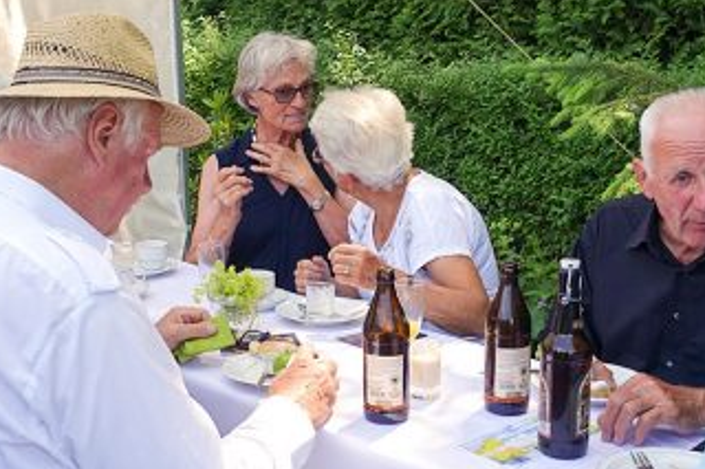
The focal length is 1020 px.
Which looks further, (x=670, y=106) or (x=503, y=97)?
(x=503, y=97)

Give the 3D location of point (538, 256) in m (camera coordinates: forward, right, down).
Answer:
(5.17, 0.95, 0.11)

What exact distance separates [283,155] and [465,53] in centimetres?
264

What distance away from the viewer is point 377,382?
2022 mm

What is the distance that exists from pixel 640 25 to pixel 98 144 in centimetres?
414

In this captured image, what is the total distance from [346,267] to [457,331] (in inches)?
14.1

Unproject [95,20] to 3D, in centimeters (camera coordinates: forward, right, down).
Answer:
(200, -49, -41)

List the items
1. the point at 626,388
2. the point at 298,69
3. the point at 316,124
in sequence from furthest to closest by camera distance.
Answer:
1. the point at 298,69
2. the point at 316,124
3. the point at 626,388

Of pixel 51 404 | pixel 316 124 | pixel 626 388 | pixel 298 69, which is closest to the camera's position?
pixel 51 404

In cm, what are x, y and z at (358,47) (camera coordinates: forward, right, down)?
(643, 4, -117)

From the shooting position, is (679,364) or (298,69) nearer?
(679,364)

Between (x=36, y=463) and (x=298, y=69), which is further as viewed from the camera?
(x=298, y=69)

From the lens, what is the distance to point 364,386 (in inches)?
81.7

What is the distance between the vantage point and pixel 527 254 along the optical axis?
5.28 metres

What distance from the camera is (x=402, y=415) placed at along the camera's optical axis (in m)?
2.02

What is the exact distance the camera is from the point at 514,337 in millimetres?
1993

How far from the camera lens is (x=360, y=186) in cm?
311

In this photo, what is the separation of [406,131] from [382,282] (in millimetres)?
1044

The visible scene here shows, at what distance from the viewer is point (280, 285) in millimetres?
3703

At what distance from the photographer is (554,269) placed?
16.4 ft

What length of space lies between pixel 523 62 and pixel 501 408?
138 inches

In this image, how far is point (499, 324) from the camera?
200 cm

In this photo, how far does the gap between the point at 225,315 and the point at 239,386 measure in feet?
1.12
